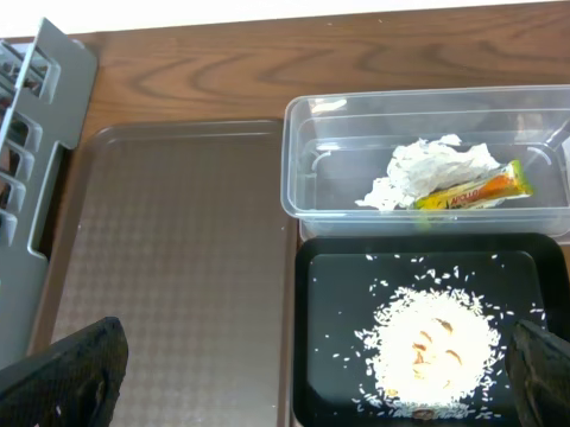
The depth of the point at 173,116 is 54.4cm.
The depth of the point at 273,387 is 40.2cm.
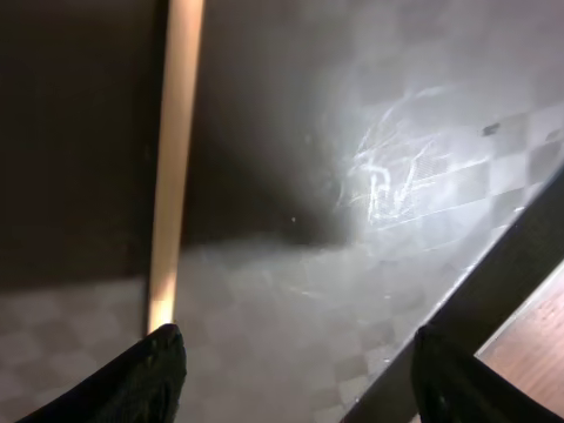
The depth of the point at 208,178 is 10.6cm.
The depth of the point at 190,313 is 12.3cm.
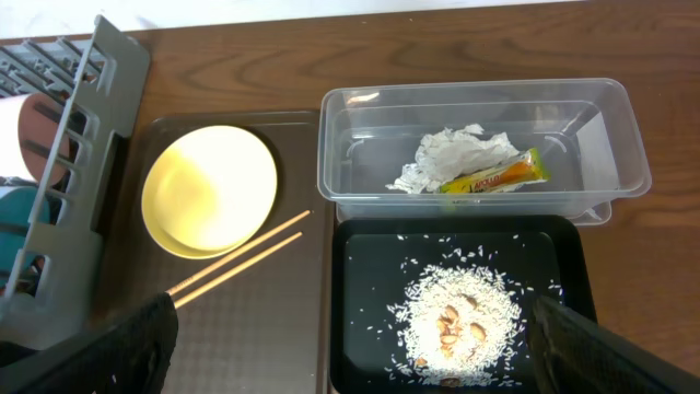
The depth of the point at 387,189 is 45.5cm.
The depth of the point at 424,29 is 54.2cm.
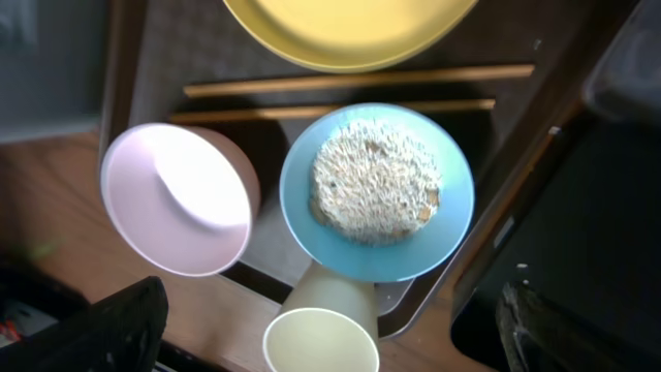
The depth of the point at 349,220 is 25.0cm.
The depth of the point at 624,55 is 19.1cm.
